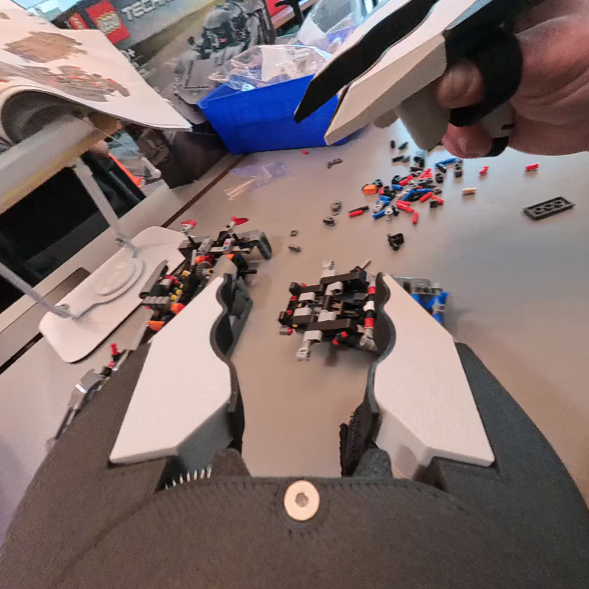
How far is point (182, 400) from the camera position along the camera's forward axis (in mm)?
71

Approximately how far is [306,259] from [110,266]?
33.5 cm

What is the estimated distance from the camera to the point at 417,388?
0.237ft

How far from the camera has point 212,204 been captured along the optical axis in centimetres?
49.1

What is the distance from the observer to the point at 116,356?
0.259 metres

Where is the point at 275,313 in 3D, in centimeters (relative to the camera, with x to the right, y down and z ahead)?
(-1.9, 2.0, 28.2)

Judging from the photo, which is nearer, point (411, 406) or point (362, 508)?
point (362, 508)

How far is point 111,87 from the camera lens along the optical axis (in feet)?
1.268

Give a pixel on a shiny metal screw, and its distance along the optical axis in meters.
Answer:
(302, 500), 0.050 meters

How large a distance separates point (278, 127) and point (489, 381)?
52.7 centimetres

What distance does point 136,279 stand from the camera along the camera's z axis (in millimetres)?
404

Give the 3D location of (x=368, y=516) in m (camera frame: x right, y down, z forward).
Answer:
(0.012, 0.037, 0.045)

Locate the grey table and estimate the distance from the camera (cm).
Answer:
(514, 314), 20.0 cm

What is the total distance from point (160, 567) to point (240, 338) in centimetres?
23.8

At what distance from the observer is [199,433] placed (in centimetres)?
6.4

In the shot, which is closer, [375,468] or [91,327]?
[375,468]

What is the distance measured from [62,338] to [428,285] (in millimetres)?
444

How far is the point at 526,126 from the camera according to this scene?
188mm

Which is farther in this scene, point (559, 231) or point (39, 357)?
point (39, 357)
